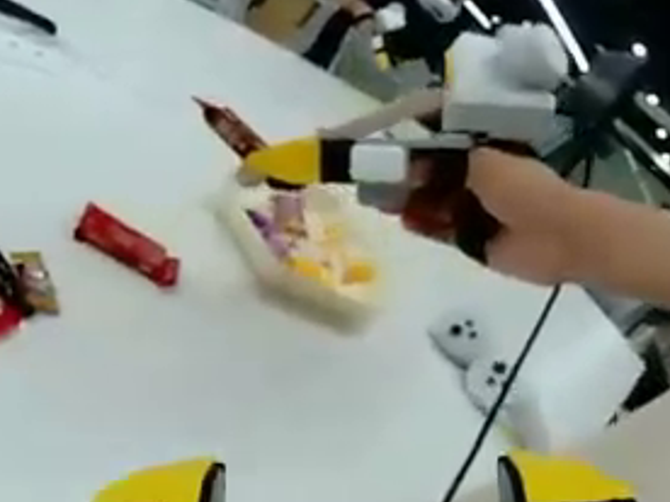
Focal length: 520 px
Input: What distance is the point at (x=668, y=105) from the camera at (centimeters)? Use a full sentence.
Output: The point at (x=668, y=105) is at a depth of 462.4 cm.
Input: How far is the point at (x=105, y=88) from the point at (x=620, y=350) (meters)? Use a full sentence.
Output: The point at (x=105, y=88) and the point at (x=620, y=350) sit about 1.422 m from each other.
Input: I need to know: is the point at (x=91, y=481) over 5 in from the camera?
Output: yes
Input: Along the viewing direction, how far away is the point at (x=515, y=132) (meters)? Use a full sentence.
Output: Looking through the camera, the point at (x=515, y=132) is about 0.285 m away.
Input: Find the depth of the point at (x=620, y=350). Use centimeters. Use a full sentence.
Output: The point at (x=620, y=350) sits 131.1 cm from the camera.
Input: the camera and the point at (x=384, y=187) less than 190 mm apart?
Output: no
